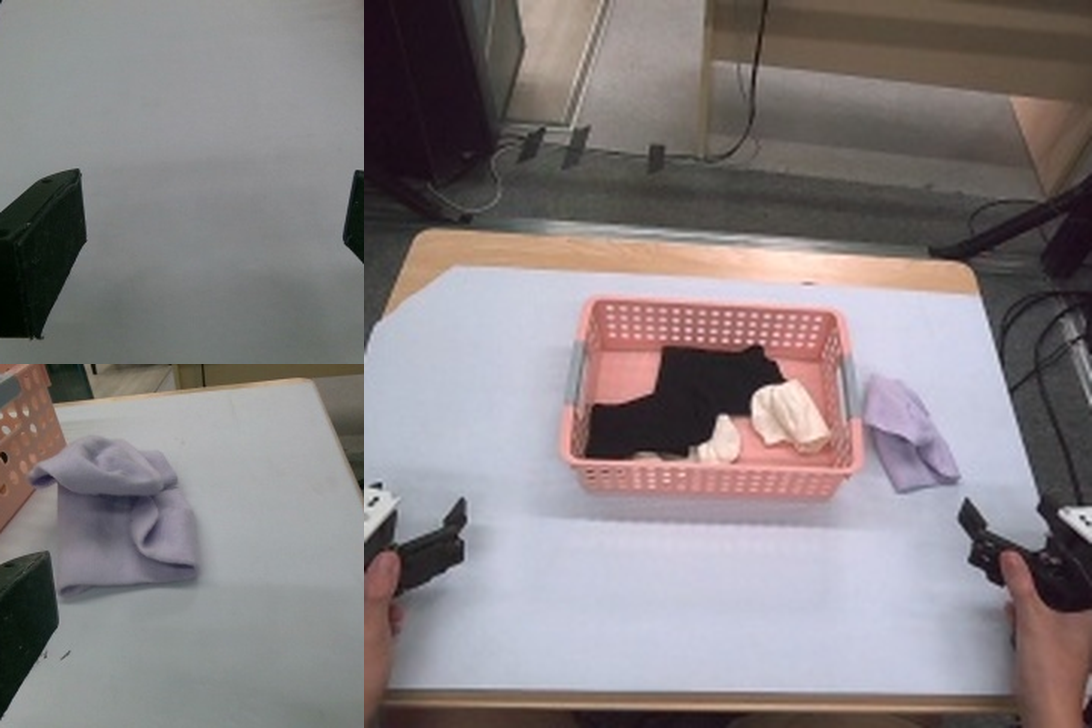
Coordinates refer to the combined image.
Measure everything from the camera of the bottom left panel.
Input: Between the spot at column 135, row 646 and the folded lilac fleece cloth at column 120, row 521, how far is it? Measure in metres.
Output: 0.081 metres
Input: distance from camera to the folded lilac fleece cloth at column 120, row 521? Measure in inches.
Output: 7.9 inches, roughly.
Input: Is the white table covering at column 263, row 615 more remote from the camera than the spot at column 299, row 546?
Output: no
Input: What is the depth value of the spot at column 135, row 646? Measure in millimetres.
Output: Depth: 147 millimetres.
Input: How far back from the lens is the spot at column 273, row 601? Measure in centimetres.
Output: 15.1 centimetres from the camera.
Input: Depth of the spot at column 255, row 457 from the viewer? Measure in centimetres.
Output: I'd say 25.0 centimetres.
